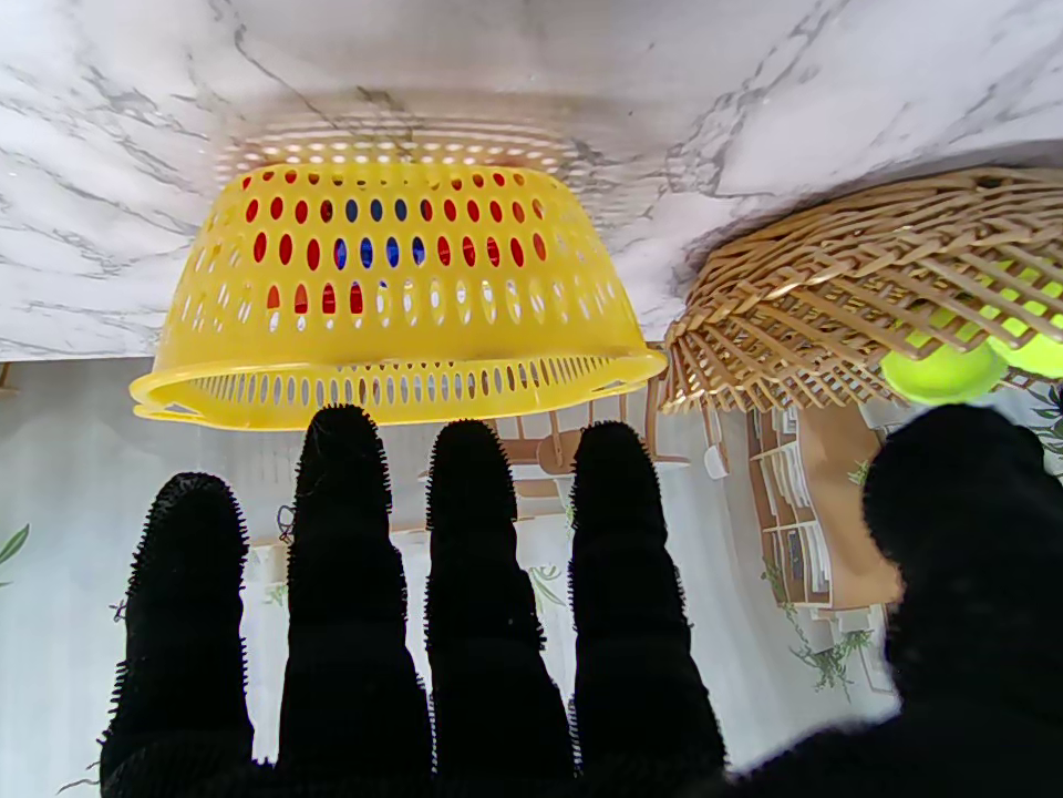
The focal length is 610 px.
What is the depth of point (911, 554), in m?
0.066
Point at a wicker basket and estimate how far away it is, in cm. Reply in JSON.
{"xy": [816, 292], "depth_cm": 23.4}
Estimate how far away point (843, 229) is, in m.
0.235
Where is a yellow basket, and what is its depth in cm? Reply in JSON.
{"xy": [402, 289], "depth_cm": 15.7}
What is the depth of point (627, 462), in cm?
12.6
